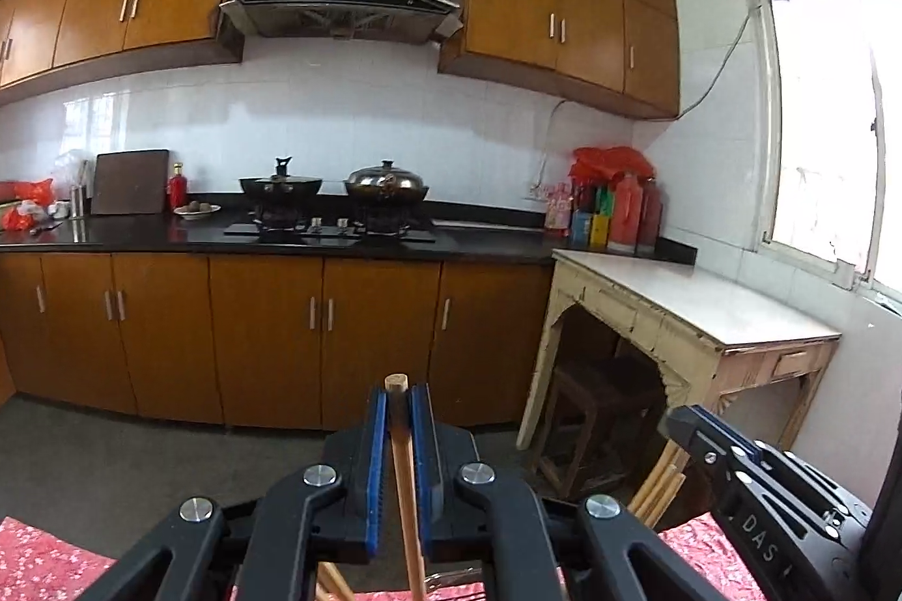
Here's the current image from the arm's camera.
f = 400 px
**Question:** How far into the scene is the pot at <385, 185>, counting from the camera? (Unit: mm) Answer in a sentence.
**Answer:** Relative to the camera, the pot at <385, 185> sits at a depth of 1350 mm.

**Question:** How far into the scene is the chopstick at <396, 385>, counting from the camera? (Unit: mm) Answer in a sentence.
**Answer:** Relative to the camera, the chopstick at <396, 385> sits at a depth of 121 mm.

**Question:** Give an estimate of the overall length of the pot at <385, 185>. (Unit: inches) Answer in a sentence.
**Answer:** Tip to tip, the pot at <385, 185> measures about 11.0 in.

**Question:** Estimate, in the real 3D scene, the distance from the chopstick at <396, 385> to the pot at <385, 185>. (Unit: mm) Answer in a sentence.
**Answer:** Going straight from the chopstick at <396, 385> to the pot at <385, 185> covers 1297 mm.

